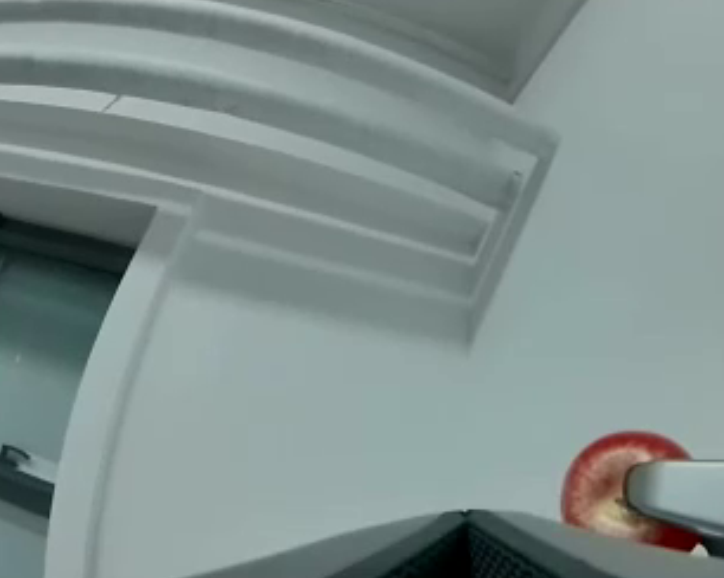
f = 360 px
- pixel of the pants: Not found
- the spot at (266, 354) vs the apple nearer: The apple
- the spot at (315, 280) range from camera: 110cm
